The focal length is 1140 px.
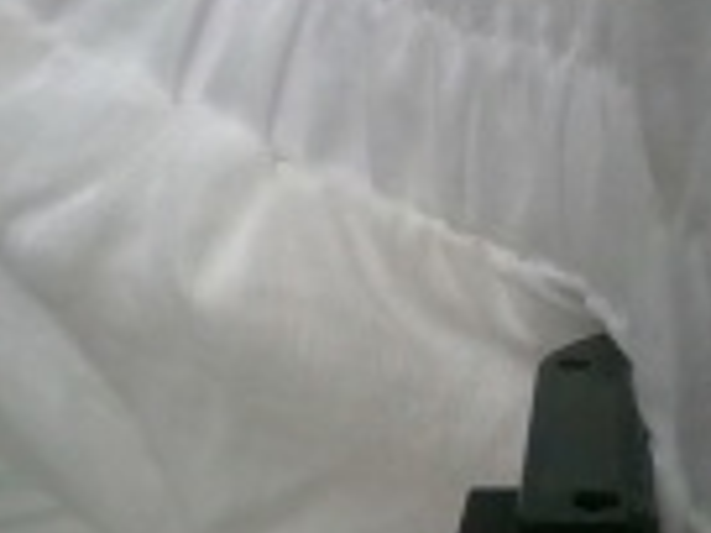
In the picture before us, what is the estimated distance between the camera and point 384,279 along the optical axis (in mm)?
127

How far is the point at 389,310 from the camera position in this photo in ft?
0.409

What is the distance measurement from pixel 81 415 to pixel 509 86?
0.067m

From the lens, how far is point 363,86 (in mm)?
137

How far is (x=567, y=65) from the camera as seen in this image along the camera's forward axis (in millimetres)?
123

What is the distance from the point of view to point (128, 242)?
13.6 cm

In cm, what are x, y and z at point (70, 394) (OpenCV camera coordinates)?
(-3.4, 1.6, 15.0)

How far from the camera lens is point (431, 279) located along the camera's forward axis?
0.126 meters

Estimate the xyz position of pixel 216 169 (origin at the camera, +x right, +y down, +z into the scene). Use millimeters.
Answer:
(-15, -11, 140)

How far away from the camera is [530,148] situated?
0.123 meters

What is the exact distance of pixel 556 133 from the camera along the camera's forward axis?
12.1 centimetres

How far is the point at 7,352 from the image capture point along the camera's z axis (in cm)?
15.4

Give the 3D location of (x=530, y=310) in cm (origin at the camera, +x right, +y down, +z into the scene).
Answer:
(1.9, 0.5, 11.9)
